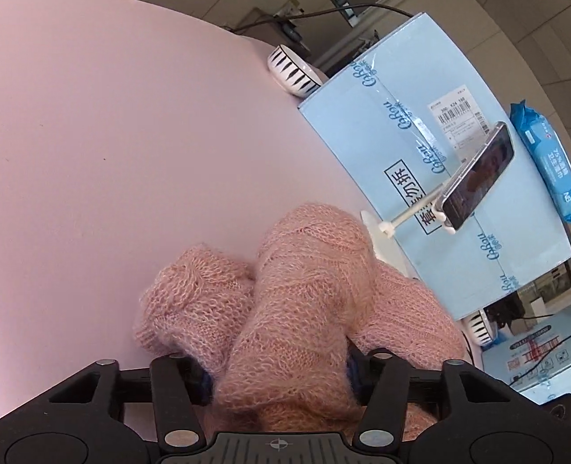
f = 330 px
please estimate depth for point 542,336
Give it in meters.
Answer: About 0.566 meters from the camera.
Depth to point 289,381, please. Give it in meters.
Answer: Around 0.093 meters.
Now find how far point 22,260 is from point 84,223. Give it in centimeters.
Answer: About 4.0 centimeters.
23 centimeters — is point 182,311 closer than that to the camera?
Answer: Yes.
